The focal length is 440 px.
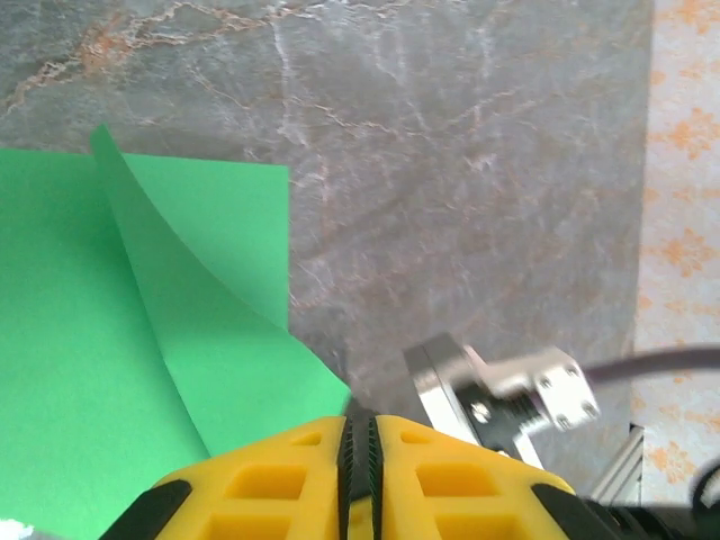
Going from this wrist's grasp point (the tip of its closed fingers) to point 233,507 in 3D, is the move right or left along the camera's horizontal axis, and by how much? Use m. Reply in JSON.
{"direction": "left", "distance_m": 0.017}

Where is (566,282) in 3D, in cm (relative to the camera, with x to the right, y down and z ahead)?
(17.9, 1.0, 37.3)

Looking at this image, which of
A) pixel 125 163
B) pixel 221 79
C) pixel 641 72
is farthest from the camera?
pixel 641 72

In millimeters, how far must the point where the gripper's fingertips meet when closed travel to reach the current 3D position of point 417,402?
158

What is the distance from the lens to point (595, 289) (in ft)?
1.40

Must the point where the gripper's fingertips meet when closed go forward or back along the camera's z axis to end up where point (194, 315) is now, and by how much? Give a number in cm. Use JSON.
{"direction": "forward", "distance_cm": 4.7}

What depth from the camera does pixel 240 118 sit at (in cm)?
15.6

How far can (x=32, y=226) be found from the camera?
0.12 meters

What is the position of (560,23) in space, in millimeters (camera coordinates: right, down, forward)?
(153, -184, 325)

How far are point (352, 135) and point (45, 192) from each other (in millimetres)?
118

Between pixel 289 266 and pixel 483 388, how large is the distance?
0.09 m

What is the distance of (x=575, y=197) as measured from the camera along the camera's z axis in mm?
371

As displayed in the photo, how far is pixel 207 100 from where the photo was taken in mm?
147

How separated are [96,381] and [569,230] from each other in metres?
0.36

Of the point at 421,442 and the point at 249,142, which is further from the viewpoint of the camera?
the point at 249,142

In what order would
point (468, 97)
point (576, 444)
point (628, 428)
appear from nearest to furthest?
1. point (468, 97)
2. point (576, 444)
3. point (628, 428)

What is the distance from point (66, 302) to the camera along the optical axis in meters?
0.12

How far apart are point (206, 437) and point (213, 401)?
1.3 cm

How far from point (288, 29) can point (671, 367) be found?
177 mm

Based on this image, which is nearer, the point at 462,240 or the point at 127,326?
the point at 127,326

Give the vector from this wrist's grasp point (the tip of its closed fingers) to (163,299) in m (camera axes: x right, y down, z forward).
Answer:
(-0.060, -0.026, 0.042)

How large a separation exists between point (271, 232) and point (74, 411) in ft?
0.28

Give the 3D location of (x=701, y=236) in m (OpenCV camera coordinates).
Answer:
(0.419, -0.041, 0.529)

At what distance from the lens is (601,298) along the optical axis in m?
0.44

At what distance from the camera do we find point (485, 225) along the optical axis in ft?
0.90

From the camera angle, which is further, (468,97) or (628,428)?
(628,428)

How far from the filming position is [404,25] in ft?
0.69
